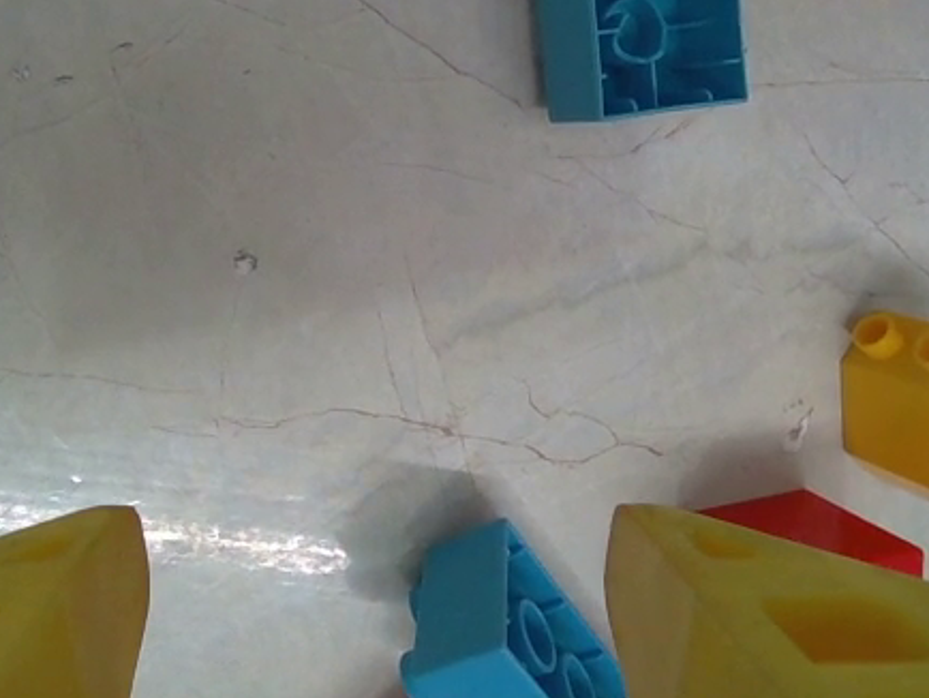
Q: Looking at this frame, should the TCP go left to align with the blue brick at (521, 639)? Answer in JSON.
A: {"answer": false}
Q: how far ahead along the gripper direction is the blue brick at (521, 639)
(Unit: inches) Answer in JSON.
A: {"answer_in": 1.4}
